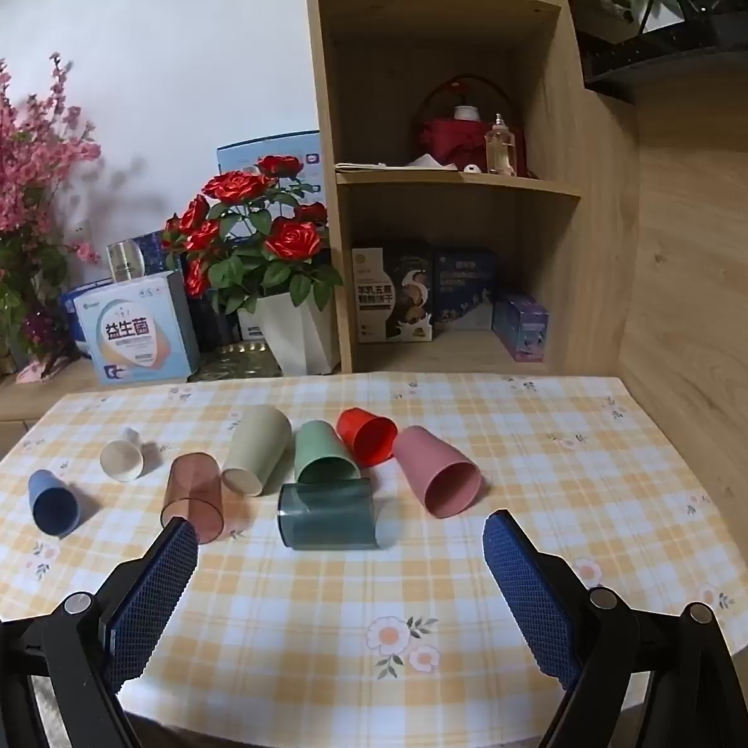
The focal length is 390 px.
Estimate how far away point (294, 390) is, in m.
0.68
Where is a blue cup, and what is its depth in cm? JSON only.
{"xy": [53, 502], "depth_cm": 42.7}
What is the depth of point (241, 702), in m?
0.25
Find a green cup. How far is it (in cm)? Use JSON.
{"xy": [323, 459], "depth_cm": 44.0}
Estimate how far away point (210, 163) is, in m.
0.81
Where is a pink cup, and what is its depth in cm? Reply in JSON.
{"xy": [446, 490], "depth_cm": 43.4}
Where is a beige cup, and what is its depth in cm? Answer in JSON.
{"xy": [260, 439], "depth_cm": 46.9}
